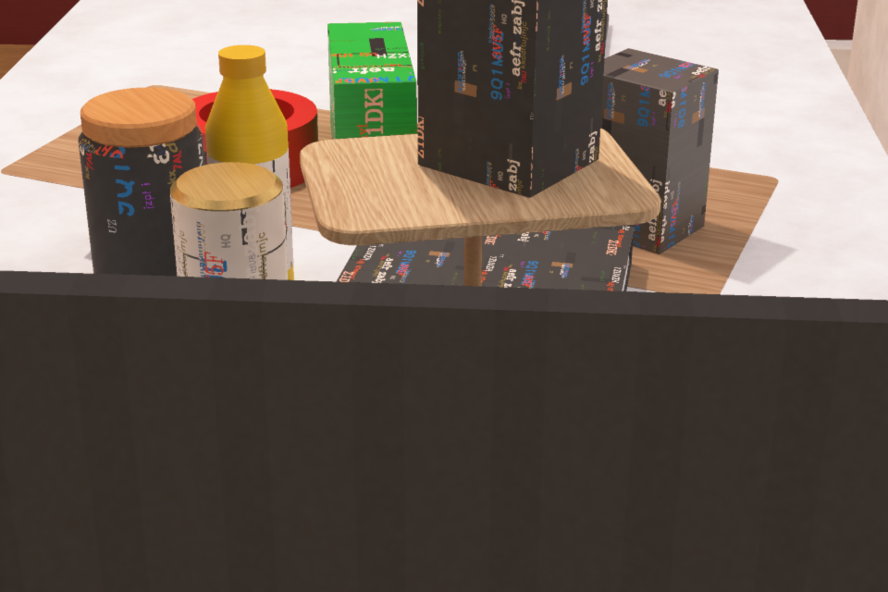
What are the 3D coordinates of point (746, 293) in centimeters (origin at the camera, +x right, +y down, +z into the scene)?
(20.7, -0.2, 101.0)

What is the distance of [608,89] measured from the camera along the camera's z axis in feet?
3.41

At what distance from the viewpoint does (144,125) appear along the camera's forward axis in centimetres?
88.6

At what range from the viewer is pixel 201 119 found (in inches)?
45.91

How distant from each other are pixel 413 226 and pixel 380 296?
0.14m

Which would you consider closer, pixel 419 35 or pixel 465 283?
pixel 419 35

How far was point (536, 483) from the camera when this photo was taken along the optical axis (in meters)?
0.62

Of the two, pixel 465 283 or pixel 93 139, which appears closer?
pixel 465 283

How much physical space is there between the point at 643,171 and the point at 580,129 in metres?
0.27

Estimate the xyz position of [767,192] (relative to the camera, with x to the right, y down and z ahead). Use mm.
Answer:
(255, -81, 1164)

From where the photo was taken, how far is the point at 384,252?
99.5cm

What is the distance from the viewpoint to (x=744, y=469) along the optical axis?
61.3cm

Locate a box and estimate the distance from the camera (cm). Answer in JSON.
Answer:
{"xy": [663, 136], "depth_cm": 102.3}

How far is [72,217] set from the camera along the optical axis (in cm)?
111.6

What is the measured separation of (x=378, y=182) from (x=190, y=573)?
0.762ft

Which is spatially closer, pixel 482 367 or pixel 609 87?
pixel 482 367

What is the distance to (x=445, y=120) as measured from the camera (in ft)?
2.54

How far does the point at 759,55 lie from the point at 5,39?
3358mm
